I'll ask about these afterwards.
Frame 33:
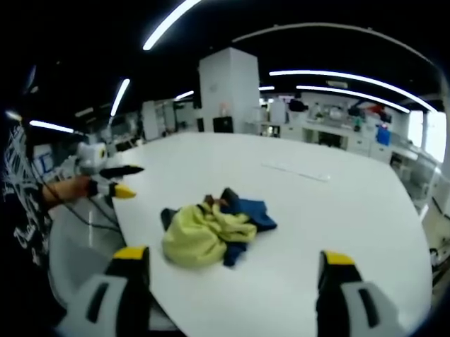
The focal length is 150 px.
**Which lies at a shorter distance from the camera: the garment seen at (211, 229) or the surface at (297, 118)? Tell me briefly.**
the garment seen at (211, 229)

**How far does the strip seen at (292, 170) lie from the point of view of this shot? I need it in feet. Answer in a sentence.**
It's about 1.8 feet away.

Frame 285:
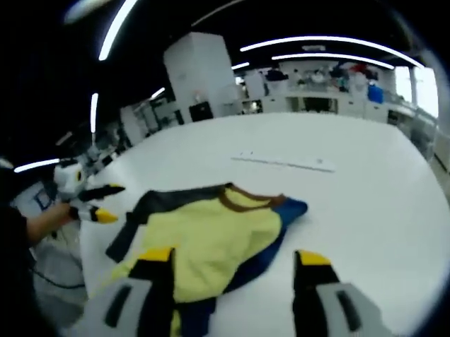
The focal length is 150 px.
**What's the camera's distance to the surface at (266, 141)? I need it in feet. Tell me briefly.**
Close to 1.7 feet.

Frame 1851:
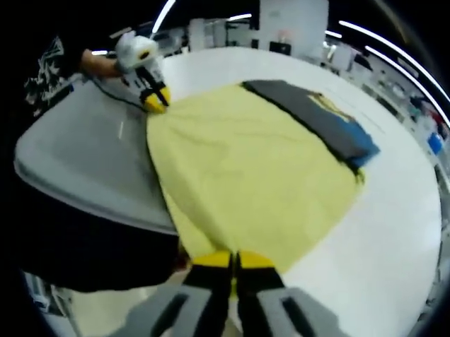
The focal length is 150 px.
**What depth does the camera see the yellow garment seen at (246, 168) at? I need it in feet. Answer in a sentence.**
Its depth is about 0.5 feet.

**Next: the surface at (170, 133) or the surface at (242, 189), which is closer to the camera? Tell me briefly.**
Should be the surface at (242, 189).

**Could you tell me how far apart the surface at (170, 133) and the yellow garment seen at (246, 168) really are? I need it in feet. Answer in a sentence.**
That's roughly 0.4 feet.

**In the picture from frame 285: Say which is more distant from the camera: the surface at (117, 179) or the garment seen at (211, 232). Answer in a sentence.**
The surface at (117, 179) is further.

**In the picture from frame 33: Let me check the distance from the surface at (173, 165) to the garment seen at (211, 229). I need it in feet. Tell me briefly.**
~1.9 feet

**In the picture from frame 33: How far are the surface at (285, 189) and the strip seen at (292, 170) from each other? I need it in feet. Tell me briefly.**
Somewhere around 0.5 feet.

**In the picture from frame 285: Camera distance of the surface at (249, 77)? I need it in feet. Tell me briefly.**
Depth: 6.7 feet.

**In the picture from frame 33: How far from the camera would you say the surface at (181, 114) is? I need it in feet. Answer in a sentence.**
I'd estimate 19.6 feet.

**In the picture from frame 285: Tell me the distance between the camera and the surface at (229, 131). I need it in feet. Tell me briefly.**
Looks like 2.5 feet.

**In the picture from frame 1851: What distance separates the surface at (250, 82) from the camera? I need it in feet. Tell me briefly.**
1.1 feet, roughly.

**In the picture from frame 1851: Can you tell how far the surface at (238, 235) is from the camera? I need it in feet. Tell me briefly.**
Estimated at 0.4 feet.

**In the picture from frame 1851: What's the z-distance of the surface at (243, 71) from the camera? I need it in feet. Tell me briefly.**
1.5 feet.

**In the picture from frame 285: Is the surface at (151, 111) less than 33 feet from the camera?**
Yes.

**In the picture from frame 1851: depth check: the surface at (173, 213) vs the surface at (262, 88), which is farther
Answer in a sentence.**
My answer is the surface at (262, 88).

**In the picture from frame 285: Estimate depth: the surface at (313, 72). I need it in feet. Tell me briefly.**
14.0 feet or so.

